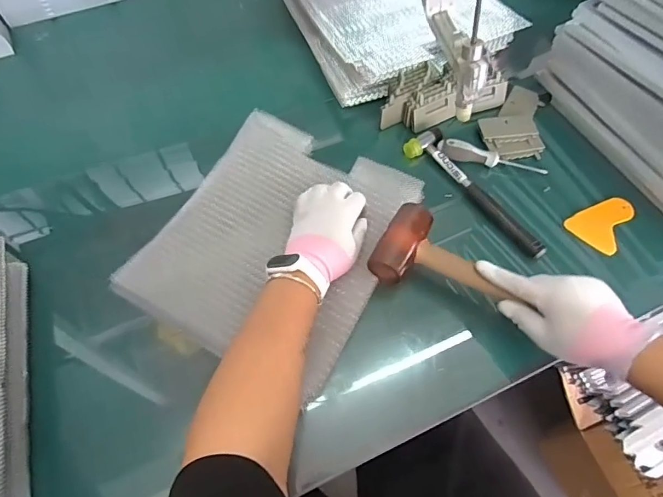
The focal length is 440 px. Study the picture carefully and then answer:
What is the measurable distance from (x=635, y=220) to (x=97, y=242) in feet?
3.29

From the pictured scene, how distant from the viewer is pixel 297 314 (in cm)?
43.8

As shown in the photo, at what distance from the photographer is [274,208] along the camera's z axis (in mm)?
579

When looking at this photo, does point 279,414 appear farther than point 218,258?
No

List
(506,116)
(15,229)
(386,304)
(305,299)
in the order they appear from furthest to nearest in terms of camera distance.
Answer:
(15,229) > (506,116) > (386,304) > (305,299)

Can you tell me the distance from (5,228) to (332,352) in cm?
74.0

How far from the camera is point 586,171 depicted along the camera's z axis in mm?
682

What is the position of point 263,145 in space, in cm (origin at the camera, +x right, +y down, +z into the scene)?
(-9.8, -14.8, 63.0)

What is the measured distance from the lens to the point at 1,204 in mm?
833

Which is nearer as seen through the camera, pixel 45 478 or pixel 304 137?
pixel 45 478

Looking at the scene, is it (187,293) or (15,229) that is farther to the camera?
(15,229)

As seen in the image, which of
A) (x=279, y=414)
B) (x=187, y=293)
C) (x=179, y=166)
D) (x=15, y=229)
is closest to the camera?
(x=279, y=414)

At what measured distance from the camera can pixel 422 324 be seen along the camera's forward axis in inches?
23.44

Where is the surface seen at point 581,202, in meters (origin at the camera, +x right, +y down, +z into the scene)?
(0.406, -0.074, 0.711)

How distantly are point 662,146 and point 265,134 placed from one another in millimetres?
527

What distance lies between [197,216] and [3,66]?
50.9cm

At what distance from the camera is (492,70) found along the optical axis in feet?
2.27

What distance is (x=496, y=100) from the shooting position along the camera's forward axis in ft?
2.28

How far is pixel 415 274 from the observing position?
22.88 inches

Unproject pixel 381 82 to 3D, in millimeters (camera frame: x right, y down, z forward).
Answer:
(79, -259, 683)

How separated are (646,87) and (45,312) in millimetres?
810

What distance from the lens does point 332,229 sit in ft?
1.65

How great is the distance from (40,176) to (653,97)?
41.36 inches
